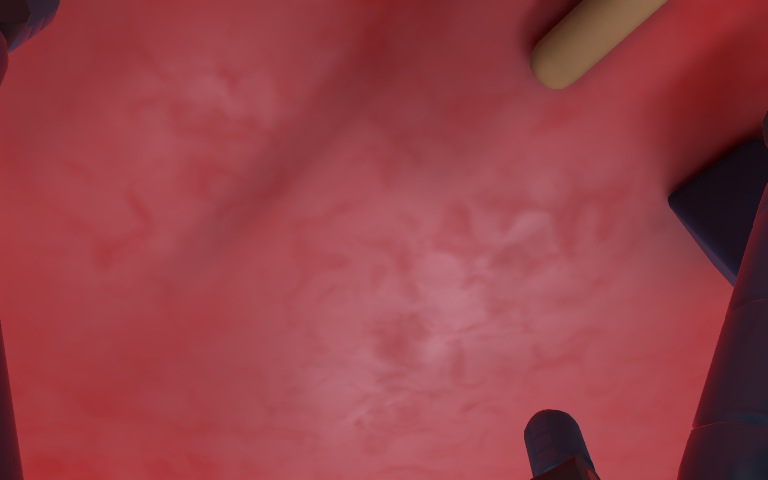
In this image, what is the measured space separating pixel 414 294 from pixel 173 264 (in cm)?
13.2

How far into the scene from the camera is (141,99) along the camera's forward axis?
0.244 m

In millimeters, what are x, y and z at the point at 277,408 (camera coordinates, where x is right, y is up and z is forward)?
(-69, -110, 356)

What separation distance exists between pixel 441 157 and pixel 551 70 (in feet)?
0.212

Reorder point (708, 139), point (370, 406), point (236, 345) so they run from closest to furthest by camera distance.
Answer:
point (708, 139) → point (236, 345) → point (370, 406)

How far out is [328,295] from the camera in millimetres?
306

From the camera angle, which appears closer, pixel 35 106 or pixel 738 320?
pixel 738 320

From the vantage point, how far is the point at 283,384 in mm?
344

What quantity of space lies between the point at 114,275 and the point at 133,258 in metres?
0.017

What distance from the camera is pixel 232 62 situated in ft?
0.774

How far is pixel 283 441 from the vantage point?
1.228ft

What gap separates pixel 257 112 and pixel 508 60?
0.373 ft

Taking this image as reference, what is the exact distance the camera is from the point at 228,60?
23.5 centimetres

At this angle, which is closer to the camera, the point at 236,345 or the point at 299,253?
the point at 299,253

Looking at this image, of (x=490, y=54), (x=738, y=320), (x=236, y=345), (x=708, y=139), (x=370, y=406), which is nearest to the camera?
(x=738, y=320)

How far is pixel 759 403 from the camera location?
0.054m

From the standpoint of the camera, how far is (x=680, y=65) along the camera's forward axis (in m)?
0.240

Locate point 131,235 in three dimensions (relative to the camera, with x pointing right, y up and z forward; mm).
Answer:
(-130, 2, 282)

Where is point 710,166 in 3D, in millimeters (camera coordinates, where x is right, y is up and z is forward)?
(160, 36, 268)

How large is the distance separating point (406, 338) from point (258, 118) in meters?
0.154

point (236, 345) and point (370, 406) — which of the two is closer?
point (236, 345)

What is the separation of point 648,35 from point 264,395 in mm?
290

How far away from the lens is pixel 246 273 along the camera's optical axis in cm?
29.7
